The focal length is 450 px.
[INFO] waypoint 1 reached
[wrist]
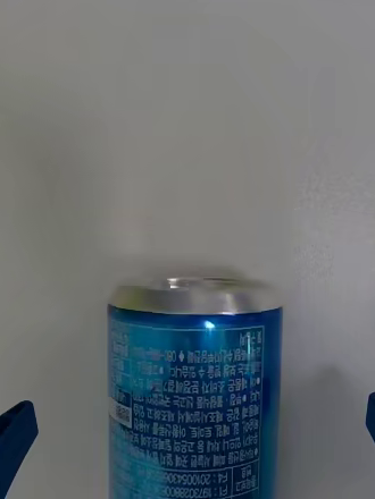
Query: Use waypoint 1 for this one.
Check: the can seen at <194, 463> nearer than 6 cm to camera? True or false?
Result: False.
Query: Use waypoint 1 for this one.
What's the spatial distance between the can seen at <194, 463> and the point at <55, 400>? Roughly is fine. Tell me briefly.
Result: Roughly 7 cm in a straight line.
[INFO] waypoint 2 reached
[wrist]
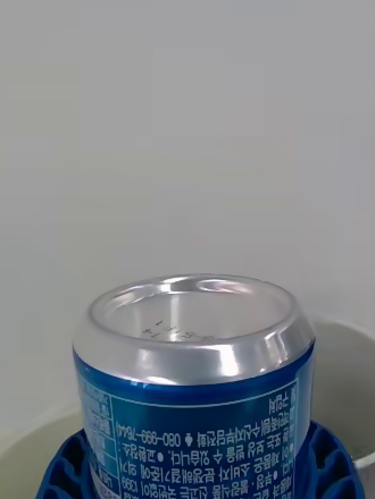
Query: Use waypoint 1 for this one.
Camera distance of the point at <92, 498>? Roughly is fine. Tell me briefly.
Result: Close to 16 cm.
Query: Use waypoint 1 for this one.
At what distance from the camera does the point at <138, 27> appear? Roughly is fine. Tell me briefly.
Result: That's 16 cm.
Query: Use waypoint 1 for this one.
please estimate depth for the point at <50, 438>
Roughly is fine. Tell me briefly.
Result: Close to 16 cm.
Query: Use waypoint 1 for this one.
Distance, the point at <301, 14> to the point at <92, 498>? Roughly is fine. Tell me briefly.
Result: Around 19 cm.
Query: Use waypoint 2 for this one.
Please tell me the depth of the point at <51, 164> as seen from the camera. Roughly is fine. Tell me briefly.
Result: 34 cm or so.
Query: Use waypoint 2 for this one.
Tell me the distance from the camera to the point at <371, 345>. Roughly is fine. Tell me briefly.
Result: Estimated at 44 cm.
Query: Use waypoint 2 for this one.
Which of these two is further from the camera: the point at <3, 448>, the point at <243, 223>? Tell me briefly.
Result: That's the point at <243, 223>.
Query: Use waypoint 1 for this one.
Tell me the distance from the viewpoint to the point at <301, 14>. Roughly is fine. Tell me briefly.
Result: It's about 16 cm away.
